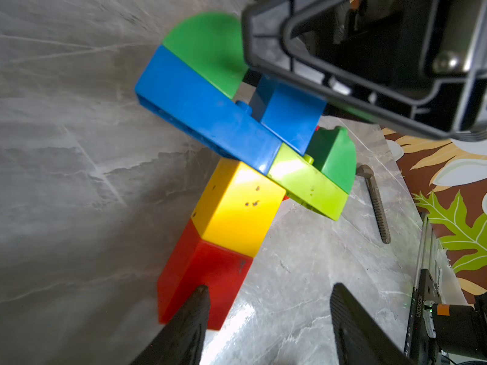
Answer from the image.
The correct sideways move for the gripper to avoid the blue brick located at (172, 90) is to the right.
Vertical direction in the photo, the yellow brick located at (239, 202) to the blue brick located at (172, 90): up.
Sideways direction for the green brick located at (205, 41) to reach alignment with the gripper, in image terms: right.
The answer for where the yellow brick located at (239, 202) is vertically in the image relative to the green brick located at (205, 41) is down.
